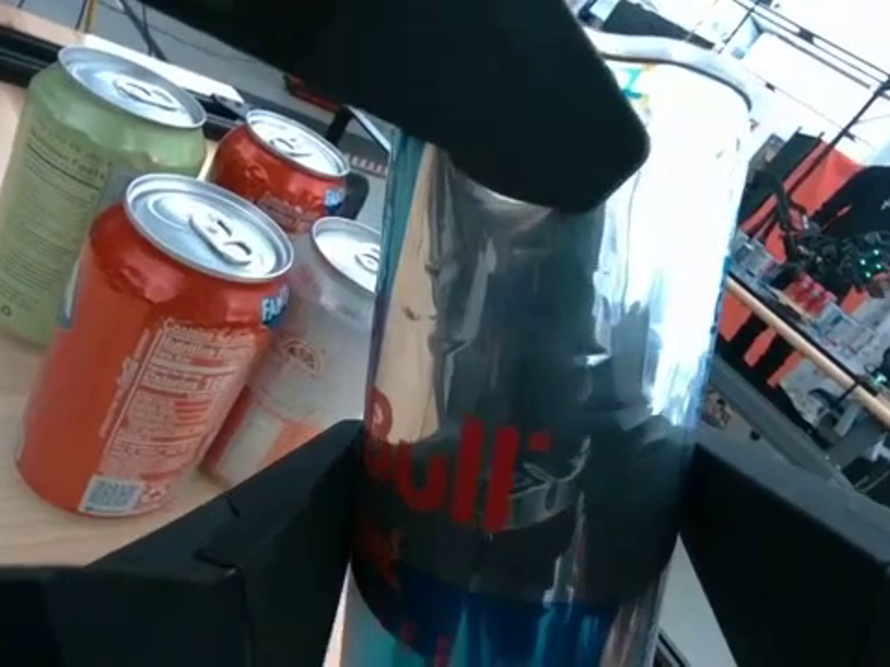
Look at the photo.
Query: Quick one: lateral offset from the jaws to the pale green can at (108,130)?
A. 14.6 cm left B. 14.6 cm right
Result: A
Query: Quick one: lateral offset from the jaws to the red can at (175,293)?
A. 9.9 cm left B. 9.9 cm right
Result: A
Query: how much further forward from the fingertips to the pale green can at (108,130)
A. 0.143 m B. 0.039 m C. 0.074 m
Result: A
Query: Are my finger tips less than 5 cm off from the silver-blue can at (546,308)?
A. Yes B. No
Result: A
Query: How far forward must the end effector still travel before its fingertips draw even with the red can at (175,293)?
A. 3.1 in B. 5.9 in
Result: A
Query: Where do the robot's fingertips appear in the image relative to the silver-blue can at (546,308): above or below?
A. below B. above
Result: A
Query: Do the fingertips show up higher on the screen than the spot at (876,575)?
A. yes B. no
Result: A
